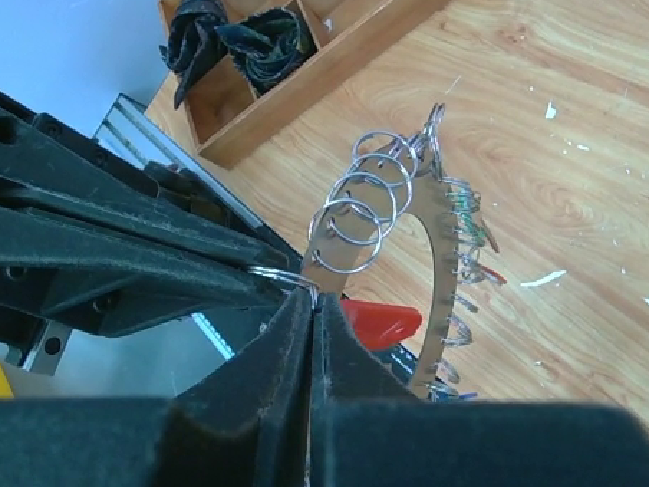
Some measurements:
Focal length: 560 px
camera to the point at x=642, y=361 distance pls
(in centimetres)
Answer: Estimated at 36.9 centimeters.
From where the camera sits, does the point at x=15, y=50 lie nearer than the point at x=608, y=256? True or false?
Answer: False.
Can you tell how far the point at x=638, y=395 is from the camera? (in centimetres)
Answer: 36.6 centimeters, roughly.
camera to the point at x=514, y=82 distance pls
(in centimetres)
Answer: 46.7 centimeters from the camera.
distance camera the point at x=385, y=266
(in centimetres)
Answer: About 49.5 centimeters from the camera.
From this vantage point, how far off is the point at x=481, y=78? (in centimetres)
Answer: Estimated at 48.6 centimeters.
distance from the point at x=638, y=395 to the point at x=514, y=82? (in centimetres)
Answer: Around 26.3 centimeters, point to point.
